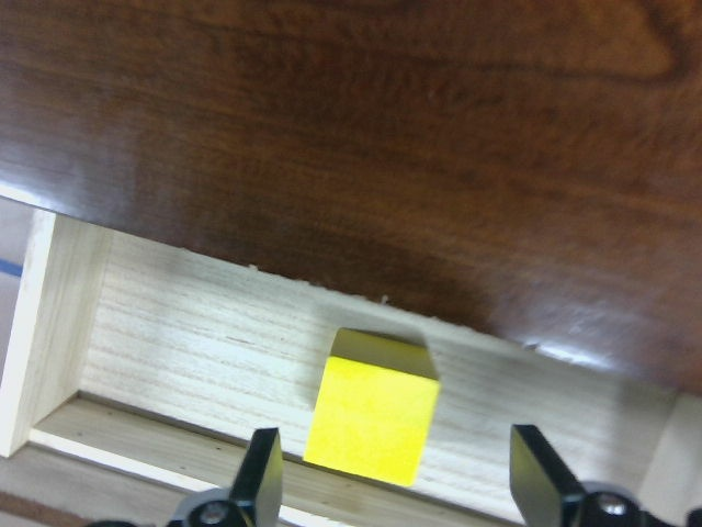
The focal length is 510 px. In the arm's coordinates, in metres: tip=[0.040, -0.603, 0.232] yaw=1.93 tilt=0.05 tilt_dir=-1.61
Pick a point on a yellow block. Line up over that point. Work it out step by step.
Yellow block: pixel (372, 423)
Where the gripper would land: (389, 388)
Gap right in the image ≈ -0.008 m
Gap up in the image ≈ -0.015 m
Image right, in the arm's axes = (cos(yaw), sin(yaw)) = (cos(1.93), sin(1.93)) = (-0.352, 0.936)
Image up, in the arm's axes = (-sin(yaw), cos(yaw)) = (-0.936, -0.352)
Move = gap right × image right + gap up × image up = -0.008 × (-0.352, 0.936) + (-0.015) × (-0.936, -0.352) = (0.017, -0.002) m
Goal = tip + move = (0.040, -0.603) + (0.017, -0.002) = (0.057, -0.605) m
Distance to move = √(0.017² + (-0.002)²) = 0.017 m
Lined up to begin with (within 0.02 m)? 0.017 < 0.02, so yes
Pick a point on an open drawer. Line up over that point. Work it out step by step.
Open drawer: pixel (199, 340)
Where the gripper would land: (389, 388)
Gap right in the image ≈ -0.099 m
Gap up in the image ≈ 0.009 m
Image right, in the arm's axes = (cos(yaw), sin(yaw)) = (cos(1.93), sin(1.93)) = (-0.352, 0.936)
Image up, in the arm's axes = (-sin(yaw), cos(yaw)) = (-0.936, -0.352)
Move = gap right × image right + gap up × image up = -0.099 × (-0.352, 0.936) + 0.009 × (-0.936, -0.352) = (0.026, -0.096) m
Goal = tip + move = (0.040, -0.603) + (0.026, -0.096) = (0.066, -0.699) m
Distance to move = √(0.026² + (-0.096)²) = 0.099 m
Lined up to begin with (within 0.02 m)? 0.099 ≥ 0.02, so no
